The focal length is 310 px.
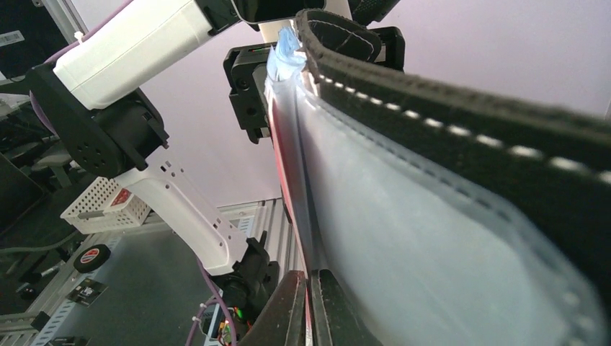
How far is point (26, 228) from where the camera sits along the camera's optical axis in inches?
66.49

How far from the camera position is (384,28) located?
0.171 m

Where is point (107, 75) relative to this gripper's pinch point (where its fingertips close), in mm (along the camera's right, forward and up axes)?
(-189, 193, 128)

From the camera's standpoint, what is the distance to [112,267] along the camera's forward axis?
73.5 cm

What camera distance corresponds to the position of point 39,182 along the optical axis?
2.102 m

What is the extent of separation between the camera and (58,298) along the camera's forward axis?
688mm

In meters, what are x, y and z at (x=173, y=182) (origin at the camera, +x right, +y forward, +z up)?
(-0.168, 0.387, -0.008)

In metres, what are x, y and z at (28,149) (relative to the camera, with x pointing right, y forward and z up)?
(-2.447, 2.690, 0.230)

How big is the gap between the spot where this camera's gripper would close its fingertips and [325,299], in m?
0.025

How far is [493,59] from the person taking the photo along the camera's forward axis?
0.589 m

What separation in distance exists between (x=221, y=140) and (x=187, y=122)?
0.272 ft

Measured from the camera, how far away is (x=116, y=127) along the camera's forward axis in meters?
0.334

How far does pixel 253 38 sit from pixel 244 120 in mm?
454

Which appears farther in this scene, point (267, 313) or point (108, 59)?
point (108, 59)

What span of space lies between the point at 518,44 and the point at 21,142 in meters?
3.978

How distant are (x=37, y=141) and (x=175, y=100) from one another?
10.569 ft

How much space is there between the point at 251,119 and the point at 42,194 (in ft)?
8.143

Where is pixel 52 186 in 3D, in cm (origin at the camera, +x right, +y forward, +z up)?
(-169.6, 203.8, -7.0)

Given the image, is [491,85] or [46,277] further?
[46,277]

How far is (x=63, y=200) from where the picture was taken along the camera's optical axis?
6.111 feet

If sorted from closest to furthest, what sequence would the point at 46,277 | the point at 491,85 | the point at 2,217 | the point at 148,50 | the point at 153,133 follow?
1. the point at 148,50
2. the point at 153,133
3. the point at 491,85
4. the point at 46,277
5. the point at 2,217

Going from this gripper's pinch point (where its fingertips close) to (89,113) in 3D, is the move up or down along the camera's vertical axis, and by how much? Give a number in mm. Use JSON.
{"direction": "up", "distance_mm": 98}

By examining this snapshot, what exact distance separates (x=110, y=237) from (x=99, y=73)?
2.278ft

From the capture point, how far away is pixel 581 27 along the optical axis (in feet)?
1.821

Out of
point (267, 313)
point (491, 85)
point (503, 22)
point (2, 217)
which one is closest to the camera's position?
point (267, 313)

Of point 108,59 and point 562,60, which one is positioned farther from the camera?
point 562,60

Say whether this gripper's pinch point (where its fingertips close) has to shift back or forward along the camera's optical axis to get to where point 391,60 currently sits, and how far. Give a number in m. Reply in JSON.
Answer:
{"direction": "forward", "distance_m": 0.083}
